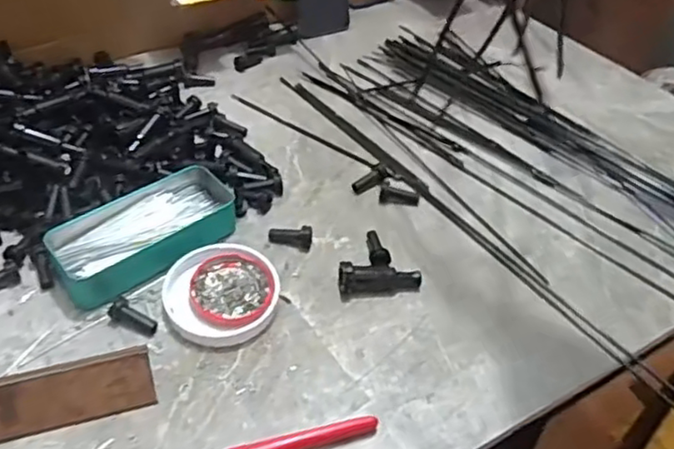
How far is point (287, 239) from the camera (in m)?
0.557
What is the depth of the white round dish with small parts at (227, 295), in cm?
50.7
